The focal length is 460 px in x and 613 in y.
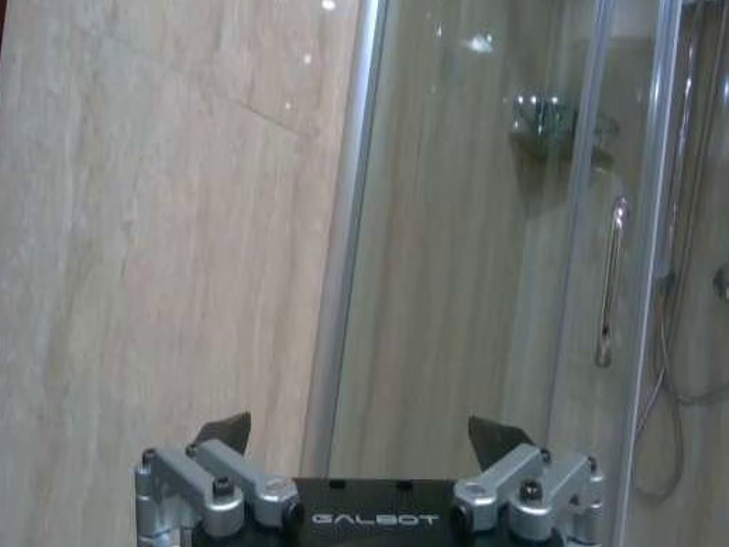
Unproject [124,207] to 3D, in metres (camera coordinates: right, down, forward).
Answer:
(-0.288, -0.059, 0.534)

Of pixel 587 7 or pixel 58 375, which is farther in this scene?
pixel 587 7

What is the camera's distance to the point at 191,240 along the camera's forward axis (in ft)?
1.971

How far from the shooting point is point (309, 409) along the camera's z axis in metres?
0.773

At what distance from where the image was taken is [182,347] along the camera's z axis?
60.3cm

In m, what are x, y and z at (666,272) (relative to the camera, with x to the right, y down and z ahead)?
(0.735, -0.001, 1.156)

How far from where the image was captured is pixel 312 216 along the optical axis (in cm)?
75.9

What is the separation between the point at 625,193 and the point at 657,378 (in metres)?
0.763

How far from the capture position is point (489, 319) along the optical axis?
2.081ft

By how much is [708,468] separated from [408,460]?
82.8 cm

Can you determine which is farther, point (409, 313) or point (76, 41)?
point (409, 313)

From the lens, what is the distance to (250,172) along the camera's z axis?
0.662m

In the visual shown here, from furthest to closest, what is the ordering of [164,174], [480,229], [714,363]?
[714,363], [480,229], [164,174]

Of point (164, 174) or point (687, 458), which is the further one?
point (687, 458)

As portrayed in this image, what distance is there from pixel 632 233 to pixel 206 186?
535 mm

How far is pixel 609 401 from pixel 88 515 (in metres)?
0.627

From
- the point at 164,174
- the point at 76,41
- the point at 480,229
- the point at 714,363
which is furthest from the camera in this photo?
the point at 714,363

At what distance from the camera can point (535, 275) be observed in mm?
604

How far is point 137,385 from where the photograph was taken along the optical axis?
561 mm

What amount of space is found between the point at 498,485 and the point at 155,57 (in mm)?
565

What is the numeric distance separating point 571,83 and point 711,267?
0.782 m

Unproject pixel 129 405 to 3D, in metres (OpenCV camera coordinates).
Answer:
(-0.294, 0.124, 0.554)

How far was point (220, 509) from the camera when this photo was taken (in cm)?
12.4
